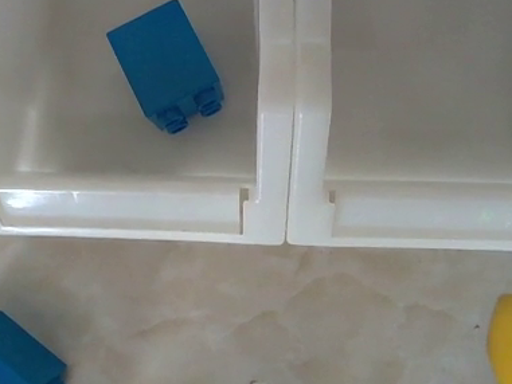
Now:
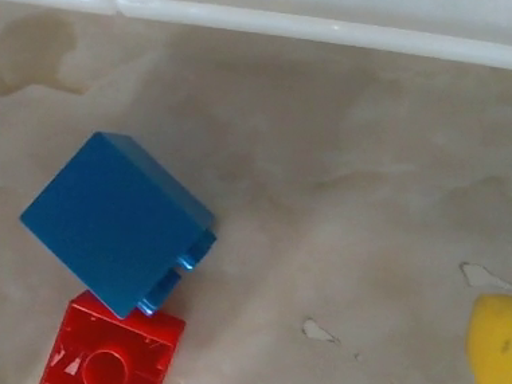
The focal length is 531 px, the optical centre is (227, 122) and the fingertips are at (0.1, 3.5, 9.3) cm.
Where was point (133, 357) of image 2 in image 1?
out of view
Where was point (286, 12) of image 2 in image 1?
[82, 226]
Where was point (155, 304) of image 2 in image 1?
out of view
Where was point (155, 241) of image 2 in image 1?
out of view
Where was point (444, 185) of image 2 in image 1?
[232, 323]
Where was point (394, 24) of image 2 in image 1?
[153, 227]
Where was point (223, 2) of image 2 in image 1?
[38, 225]
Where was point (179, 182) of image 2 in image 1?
[40, 342]
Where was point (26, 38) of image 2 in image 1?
out of view
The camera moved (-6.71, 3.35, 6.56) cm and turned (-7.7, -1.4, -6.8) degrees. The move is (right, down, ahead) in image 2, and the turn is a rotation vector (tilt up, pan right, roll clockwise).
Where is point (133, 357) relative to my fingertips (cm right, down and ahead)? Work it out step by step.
Same point in image 1: out of view, so can't triangulate
Depth ≈ 14.4 cm
Right of the camera = (x - centre x) × depth / focal length = (133 - 227) × 14.4 / 531 = -2.5 cm
Down from the camera = (y - centre y) × depth / focal length = (357 - 122) × 14.4 / 531 = 6.4 cm
From the fingertips = (right, down, depth) - fingertips = (-2.5, 6.4, 14.4) - (0.1, 3.5, 9.3) = (-2.6, 2.9, 5.1) cm
If I closed now, would that point be between the fingertips? no
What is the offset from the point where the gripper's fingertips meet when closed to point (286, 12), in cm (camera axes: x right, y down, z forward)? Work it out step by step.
Same point in image 1: (82, 226)
Lens distortion: small
Without the rotation = (82, 226) rotated by (7.7, 1.4, 6.8) degrees = (91, 136)
Parallax in x = 91 - 286 = -195 px
Pixels from centre = 91 - 227 = -136 px
Depth = (focal length × move right - pixels from centre × move ahead) / parallax = (531 × (-6.71) - (-136) × 6.56) / (-195) = (-3563.01 - (-892.16)) / (-195) = -2670.85 / (-195) = 13.7 cm
Right of the camera = (x - centre x) × depth / focal length = (286 - 227) × 13.7 / 531 = 1.5 cm
Down from the camera = (y - centre y) × depth / focal length = (12 - 122) × 13.7 / 531 = -2.8 cm
From the fingertips = (right, down, depth) - fingertips = (1.5, -2.8, 13.7) - (0.1, 3.5, 9.3) = (1.4, -6.3, 4.4) cm
If I closed now, would that point be between the fingertips? no
